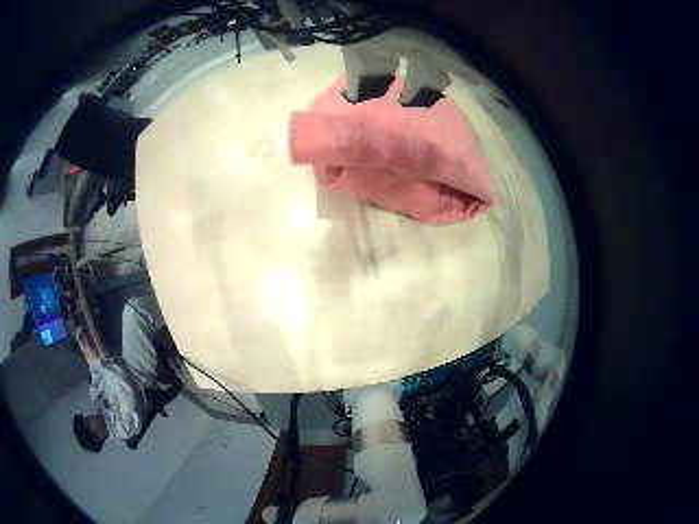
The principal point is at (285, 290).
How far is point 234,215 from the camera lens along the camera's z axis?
0.787 ft

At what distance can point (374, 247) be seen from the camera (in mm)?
207

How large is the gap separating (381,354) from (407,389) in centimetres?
18.9

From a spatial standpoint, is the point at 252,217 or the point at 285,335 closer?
the point at 252,217

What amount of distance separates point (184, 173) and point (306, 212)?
254mm

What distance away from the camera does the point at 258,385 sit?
31.8cm

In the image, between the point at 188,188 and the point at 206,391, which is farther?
the point at 206,391

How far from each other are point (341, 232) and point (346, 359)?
205 millimetres

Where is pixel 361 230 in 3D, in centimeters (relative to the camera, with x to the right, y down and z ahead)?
(10.5, -8.3, 20.6)

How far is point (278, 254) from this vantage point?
0.240m

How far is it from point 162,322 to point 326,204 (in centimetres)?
99.7

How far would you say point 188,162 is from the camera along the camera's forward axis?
23.2 cm

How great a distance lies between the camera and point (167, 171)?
0.806ft

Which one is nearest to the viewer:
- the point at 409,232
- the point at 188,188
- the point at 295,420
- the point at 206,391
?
the point at 409,232

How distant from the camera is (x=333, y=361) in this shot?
10.40 inches

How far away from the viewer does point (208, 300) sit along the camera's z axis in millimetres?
291

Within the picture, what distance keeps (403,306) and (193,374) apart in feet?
1.603

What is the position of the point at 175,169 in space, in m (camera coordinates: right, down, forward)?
(-0.222, -0.247, 0.241)

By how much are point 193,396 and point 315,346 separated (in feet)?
6.749

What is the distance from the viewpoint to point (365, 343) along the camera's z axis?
243 millimetres

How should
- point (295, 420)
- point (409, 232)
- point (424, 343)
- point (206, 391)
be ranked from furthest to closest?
point (206, 391) → point (295, 420) → point (424, 343) → point (409, 232)

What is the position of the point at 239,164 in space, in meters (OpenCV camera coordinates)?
(-0.074, -0.203, 0.217)

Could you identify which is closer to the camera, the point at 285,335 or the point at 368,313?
the point at 368,313
